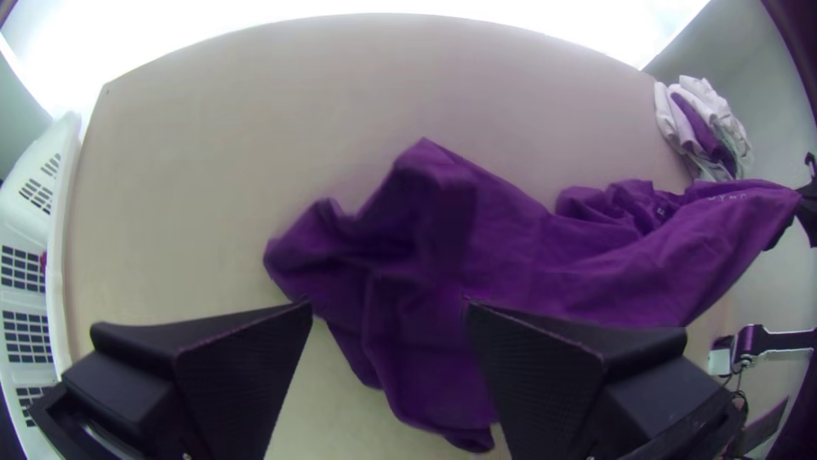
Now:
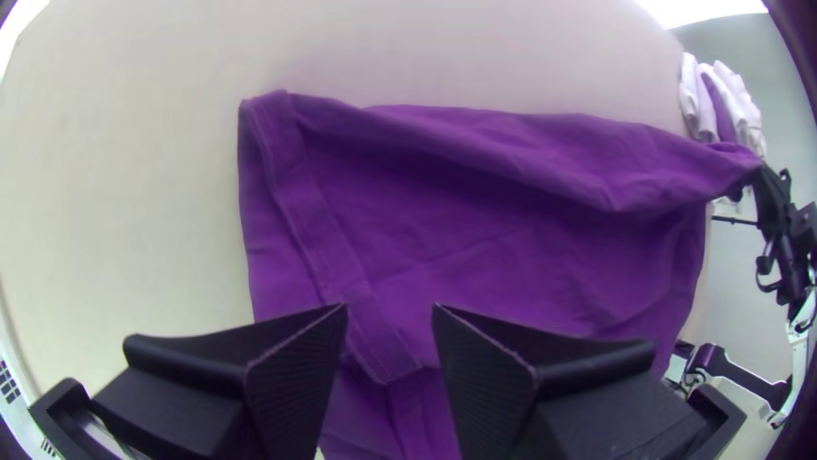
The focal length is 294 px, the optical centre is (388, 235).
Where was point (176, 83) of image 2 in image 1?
[298, 149]
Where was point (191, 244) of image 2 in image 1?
hidden
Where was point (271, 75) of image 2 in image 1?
[368, 148]
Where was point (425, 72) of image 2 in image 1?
[462, 144]
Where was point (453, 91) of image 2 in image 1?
[482, 154]
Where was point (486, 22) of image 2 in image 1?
[494, 106]
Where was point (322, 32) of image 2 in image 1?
[395, 122]
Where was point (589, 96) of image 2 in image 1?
[576, 143]
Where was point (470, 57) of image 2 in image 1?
[488, 131]
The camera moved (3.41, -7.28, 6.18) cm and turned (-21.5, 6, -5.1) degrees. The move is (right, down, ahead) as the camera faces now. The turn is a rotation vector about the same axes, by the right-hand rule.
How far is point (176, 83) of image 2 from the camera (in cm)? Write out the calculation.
Same point in image 1: (298, 149)
Lens distortion: too large to triangulate
Depth by eye ≈ 12.0 cm
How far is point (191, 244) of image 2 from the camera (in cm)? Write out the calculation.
Same point in image 1: hidden, so can't triangulate
Depth by eye ≈ 13.6 cm
